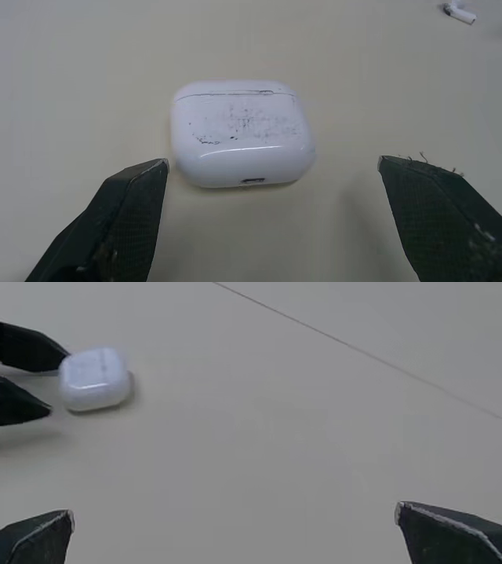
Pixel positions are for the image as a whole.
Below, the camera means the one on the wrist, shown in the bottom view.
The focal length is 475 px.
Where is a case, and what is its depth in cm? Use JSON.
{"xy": [94, 380], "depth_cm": 27.9}
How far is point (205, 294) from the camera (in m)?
0.390
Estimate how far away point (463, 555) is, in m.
0.078
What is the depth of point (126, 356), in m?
0.325
